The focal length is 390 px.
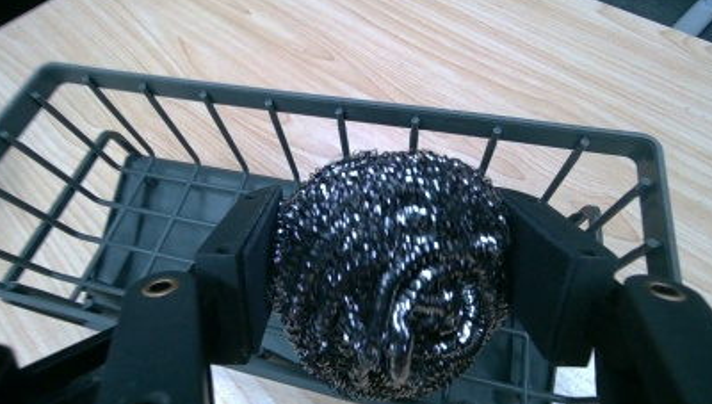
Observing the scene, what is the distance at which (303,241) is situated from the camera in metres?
0.081

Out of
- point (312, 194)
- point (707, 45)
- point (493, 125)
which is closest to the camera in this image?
point (312, 194)

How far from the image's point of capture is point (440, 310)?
72 mm

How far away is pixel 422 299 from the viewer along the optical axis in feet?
0.232

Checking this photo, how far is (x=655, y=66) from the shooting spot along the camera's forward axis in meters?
0.265

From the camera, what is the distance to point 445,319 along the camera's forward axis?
0.073 m

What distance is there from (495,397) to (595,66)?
234 mm

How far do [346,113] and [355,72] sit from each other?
0.161 metres

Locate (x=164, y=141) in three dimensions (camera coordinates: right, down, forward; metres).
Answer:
(-0.133, -0.042, 0.269)

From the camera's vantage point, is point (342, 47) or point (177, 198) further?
point (342, 47)

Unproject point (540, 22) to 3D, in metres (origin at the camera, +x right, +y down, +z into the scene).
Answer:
(0.142, -0.138, 0.296)

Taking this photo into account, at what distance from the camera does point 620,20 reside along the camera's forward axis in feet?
0.949

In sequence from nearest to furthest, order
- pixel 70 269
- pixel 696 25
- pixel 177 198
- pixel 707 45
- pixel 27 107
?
pixel 27 107, pixel 177 198, pixel 70 269, pixel 707 45, pixel 696 25

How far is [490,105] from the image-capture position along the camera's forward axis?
260 mm

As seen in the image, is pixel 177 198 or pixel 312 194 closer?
pixel 312 194

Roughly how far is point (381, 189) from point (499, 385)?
4.84 inches

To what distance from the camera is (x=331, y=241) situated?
0.077 metres

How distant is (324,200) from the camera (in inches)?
3.22

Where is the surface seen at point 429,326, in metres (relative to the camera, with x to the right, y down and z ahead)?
(0.014, 0.023, 0.072)

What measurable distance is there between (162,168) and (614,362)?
0.690 feet

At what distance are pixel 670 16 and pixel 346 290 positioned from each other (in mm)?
1580

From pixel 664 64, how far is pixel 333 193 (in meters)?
0.299

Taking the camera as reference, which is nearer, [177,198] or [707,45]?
[177,198]
